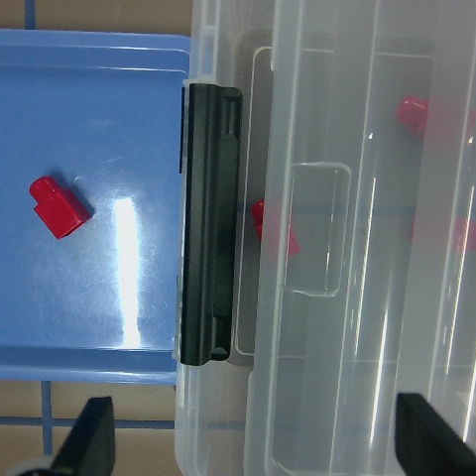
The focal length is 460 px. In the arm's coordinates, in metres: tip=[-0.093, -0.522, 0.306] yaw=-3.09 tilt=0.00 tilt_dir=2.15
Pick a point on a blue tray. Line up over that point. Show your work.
Blue tray: at (79, 108)
Going straight down, the gripper lands at: (236, 302)
Gap right in the image ≈ -0.142 m
Gap up in the image ≈ 0.154 m
Image right, in the arm's axes = (cos(yaw), sin(yaw)) = (cos(-3.09), sin(-3.09)) = (-0.999, -0.052)
Image up, in the arm's axes = (-sin(yaw), cos(yaw)) = (0.052, -0.999)
Move = gap right · image right + gap up · image up = -0.142 · (-0.999, -0.052) + 0.154 · (0.052, -0.999) = (0.150, -0.146) m
Goal = tip + move = (-0.093, -0.522) + (0.150, -0.146) = (0.057, -0.668) m
Distance to move = √(0.150² + (-0.146)²) = 0.209 m
Lined up already (within 0.02 m)? 0.209 ≥ 0.02, so no
